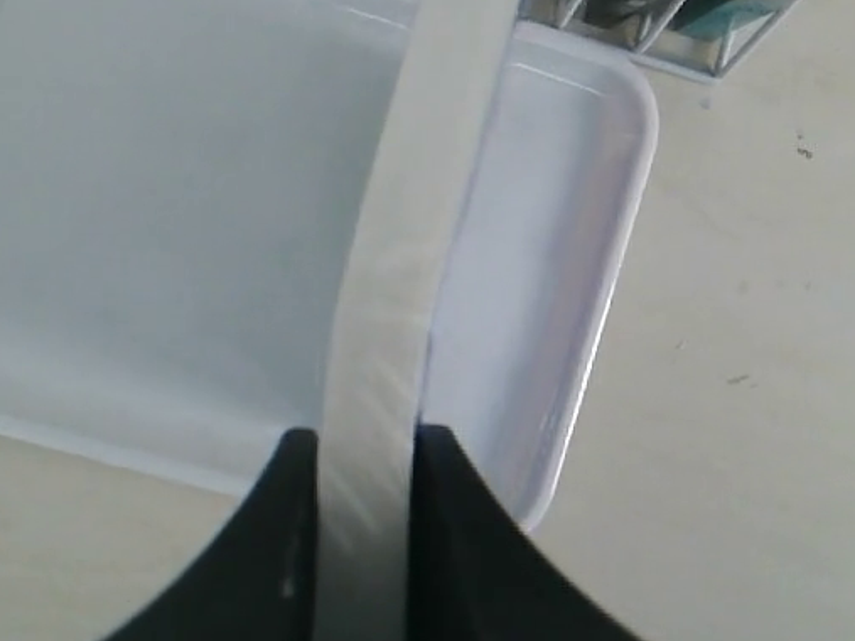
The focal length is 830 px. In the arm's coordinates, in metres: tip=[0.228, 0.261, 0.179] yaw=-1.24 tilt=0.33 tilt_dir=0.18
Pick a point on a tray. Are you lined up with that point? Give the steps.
Tray: pixel (96, 258)
Spot straight below the gripper: (367, 489)
Error right in the picture ≈ -0.084 m
Error up in the picture ≈ 0.028 m
Picture right, in the arm's axes = (cos(yaw), sin(yaw)) = (cos(-1.24), sin(-1.24)) = (0.325, -0.946)
Picture up, in the arm's axes = (-sin(yaw), cos(yaw)) = (0.946, 0.325)
Move = error right × picture right + error up × picture up = -0.084 × (0.325, -0.946) + 0.028 × (0.946, 0.325) = (-0.001, 0.089) m
Goal = tip + move = (0.228, 0.261) + (-0.001, 0.089) = (0.227, 0.350) m
Length of the move = √((-0.001)² + 0.089²) = 0.089 m
Lined up (within 0.02 m)? 0.089 ≥ 0.02, so no
